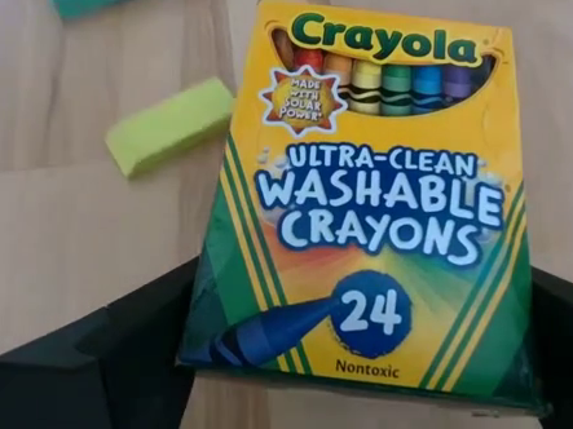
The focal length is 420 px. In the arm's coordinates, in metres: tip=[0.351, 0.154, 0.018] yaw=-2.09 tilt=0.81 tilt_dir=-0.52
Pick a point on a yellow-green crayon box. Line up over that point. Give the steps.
Yellow-green crayon box: at (361, 292)
Spot straight below the gripper: (348, 269)
Gap right in the picture ≈ 0.000 m
Gap up in the picture ≈ -0.013 m
Picture right, in the arm's axes = (cos(yaw), sin(yaw)) = (cos(-2.09), sin(-2.09)) = (-0.496, -0.868)
Picture up, in the arm's axes = (-sin(yaw), cos(yaw)) = (0.868, -0.496)
Move = gap right × picture right + gap up × picture up = 0.000 × (-0.496, -0.868) + (-0.013) × (0.868, -0.496) = (-0.011, 0.006) m
Target = tip + move = (0.351, 0.154) + (-0.011, 0.006) = (0.340, 0.160) m
Distance to move = √((-0.011)² + 0.006²) = 0.013 m
Already lined up (within 0.02 m)? 0.013 < 0.02, so yes
